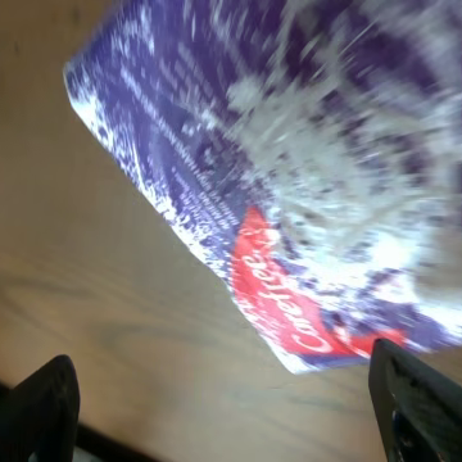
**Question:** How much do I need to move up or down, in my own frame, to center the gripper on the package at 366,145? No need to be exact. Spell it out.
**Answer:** five centimetres up

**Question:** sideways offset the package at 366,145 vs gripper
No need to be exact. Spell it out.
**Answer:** three centimetres to the right

